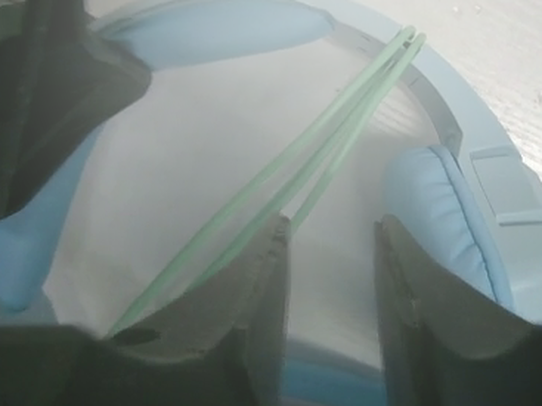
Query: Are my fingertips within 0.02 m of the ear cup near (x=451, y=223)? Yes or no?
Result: no
